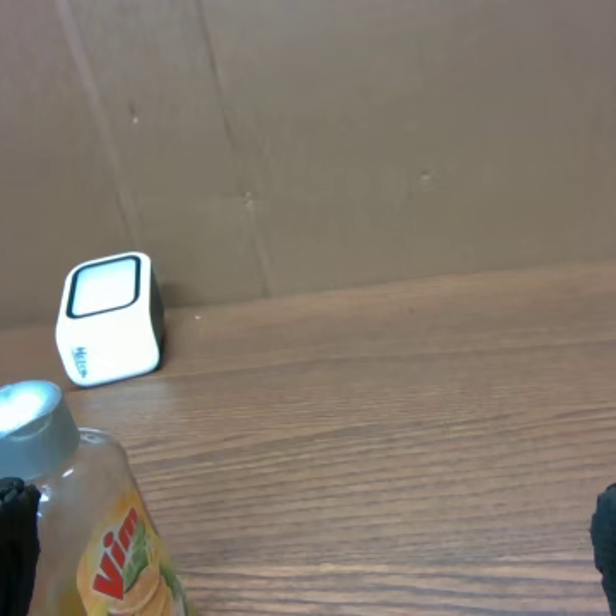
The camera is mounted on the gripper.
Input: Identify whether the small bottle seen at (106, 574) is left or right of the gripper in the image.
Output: left
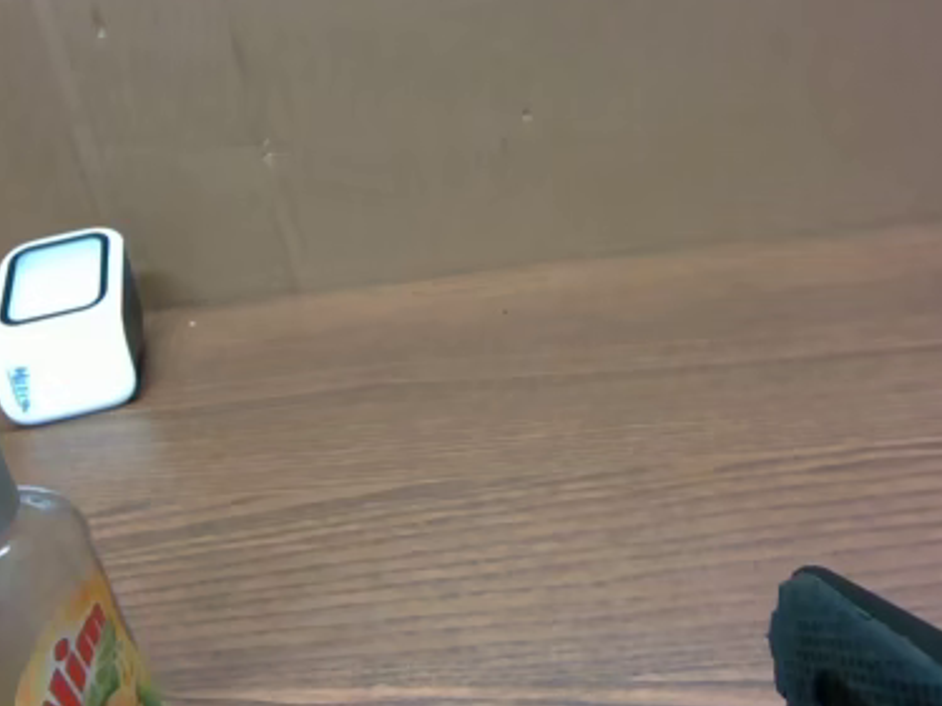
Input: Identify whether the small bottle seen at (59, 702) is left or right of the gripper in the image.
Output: left
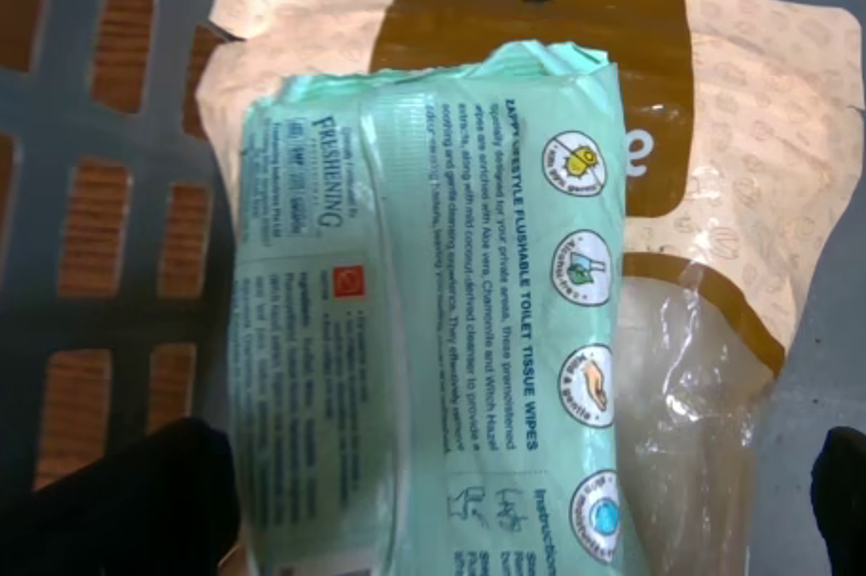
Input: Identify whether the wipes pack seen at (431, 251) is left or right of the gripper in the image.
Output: left
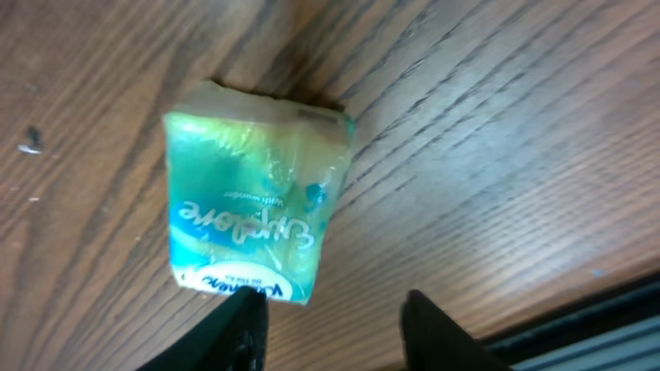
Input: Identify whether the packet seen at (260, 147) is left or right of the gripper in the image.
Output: left
